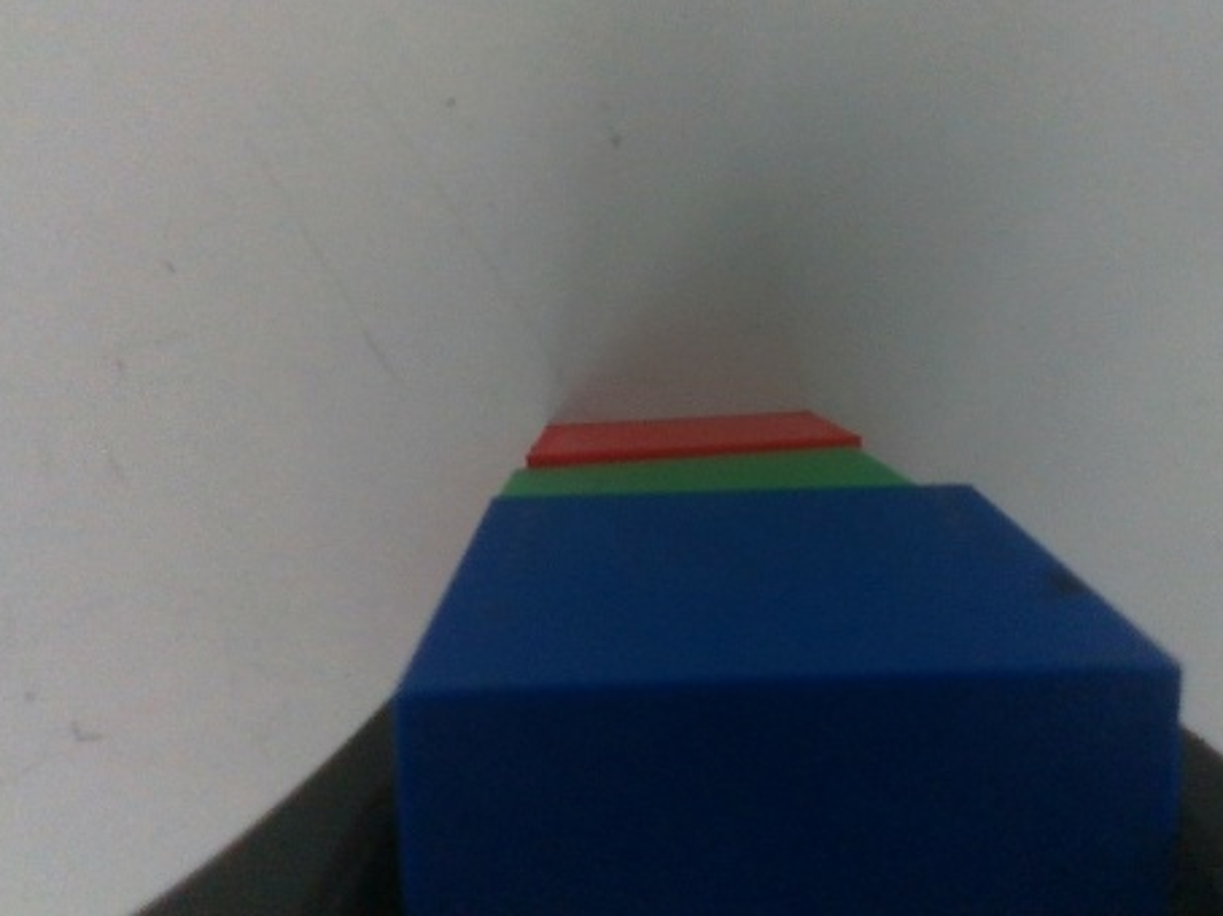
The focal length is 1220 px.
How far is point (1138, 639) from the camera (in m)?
0.097
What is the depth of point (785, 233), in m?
0.224
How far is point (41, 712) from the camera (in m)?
0.223
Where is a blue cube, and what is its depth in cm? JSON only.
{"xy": [777, 701], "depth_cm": 8.8}
